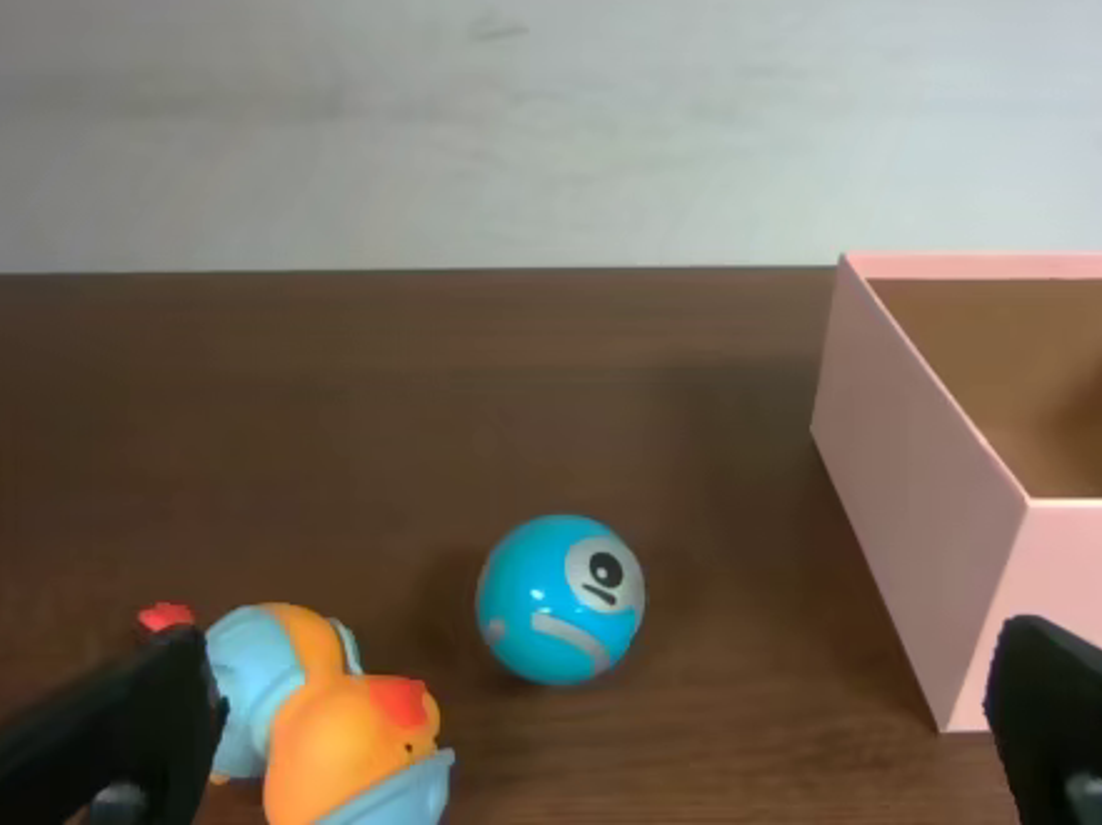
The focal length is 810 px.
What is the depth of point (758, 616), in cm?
32.2
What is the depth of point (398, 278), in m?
0.599
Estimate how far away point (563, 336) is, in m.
0.524
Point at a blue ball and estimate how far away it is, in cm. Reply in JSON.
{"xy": [563, 573], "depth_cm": 26.2}
